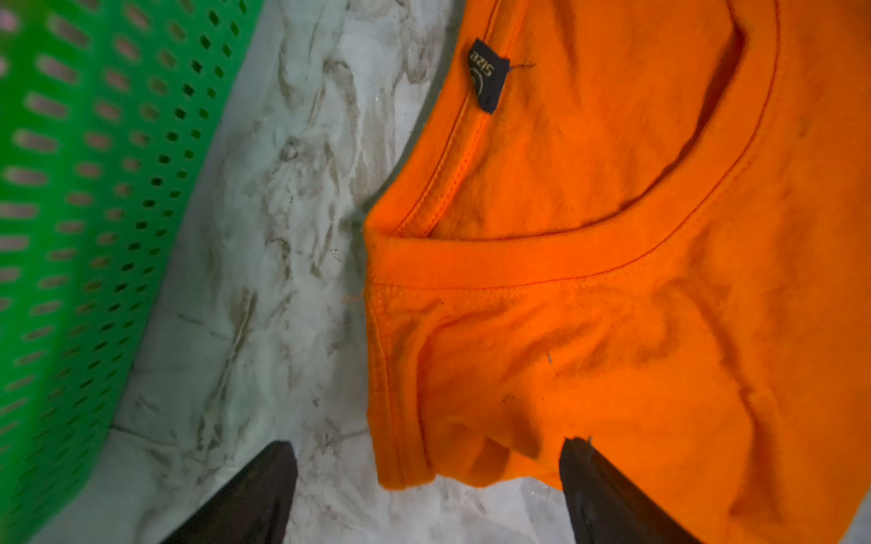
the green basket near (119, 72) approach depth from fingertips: 3.2 cm
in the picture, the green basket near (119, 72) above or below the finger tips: above
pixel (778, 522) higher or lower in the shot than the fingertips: lower
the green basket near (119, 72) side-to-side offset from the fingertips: left by 8.1 cm
